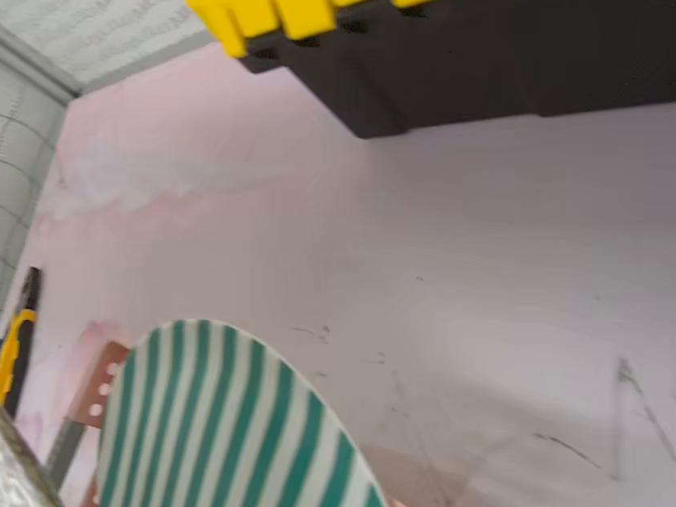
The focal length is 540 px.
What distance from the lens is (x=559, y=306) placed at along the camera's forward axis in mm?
292

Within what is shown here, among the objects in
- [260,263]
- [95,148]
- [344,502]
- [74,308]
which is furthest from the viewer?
[95,148]

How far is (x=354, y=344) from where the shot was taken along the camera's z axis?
0.34m

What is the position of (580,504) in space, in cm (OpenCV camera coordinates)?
(10.2, 10.3, 25.2)

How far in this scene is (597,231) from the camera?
29.8cm

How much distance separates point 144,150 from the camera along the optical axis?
1.858 ft

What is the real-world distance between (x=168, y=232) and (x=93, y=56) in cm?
34.0

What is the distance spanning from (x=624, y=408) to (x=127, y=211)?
0.45 meters

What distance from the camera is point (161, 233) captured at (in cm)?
49.6

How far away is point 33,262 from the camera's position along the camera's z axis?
624 millimetres

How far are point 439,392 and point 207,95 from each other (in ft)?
1.19

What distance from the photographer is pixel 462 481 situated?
0.912 feet

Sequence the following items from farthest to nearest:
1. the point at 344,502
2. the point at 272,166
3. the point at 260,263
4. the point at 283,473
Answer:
the point at 272,166
the point at 260,263
the point at 283,473
the point at 344,502

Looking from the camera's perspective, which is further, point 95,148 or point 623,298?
point 95,148

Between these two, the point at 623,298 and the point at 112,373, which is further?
the point at 112,373

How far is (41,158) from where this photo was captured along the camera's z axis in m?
0.74

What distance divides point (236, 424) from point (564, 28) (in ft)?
0.70

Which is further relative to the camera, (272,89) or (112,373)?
(272,89)

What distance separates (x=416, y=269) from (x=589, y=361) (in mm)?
102

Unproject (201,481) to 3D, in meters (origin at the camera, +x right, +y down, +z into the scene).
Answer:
(-0.074, 0.115, 0.275)

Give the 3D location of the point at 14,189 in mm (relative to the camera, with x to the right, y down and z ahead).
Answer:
(-451, -86, 701)

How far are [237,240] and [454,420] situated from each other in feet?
0.72

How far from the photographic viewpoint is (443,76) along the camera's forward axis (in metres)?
0.31
